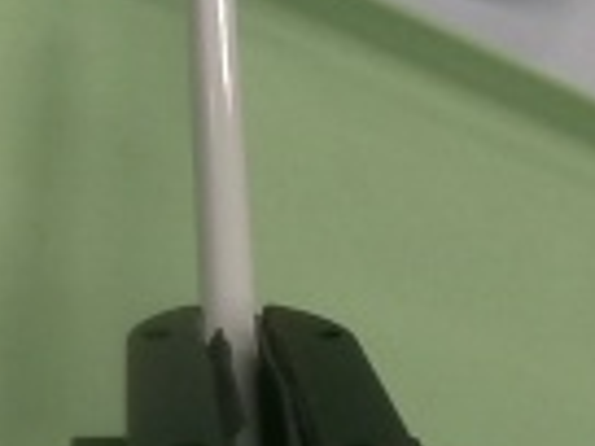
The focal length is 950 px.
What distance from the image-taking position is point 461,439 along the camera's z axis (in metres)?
0.180

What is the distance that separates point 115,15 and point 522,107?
0.363 feet

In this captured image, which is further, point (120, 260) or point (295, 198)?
point (295, 198)

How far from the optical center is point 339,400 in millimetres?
86

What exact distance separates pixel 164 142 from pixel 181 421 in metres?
0.100

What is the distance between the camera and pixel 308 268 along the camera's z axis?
179 millimetres

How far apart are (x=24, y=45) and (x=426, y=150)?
0.096 metres

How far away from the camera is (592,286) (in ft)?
0.762

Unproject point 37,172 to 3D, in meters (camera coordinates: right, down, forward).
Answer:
(-0.043, -0.008, 0.152)

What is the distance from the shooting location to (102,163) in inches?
6.39

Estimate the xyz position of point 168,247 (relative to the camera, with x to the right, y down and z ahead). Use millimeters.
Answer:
(-22, 4, 161)

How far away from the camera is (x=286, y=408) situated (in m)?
0.086

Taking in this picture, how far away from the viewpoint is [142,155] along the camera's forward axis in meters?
0.169

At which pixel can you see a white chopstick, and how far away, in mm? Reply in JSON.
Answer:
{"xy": [216, 85], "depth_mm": 126}

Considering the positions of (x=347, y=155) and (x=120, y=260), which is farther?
(x=347, y=155)

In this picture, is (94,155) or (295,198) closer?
(94,155)

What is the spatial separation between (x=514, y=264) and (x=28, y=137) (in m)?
0.114

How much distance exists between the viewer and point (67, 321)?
14.1 centimetres
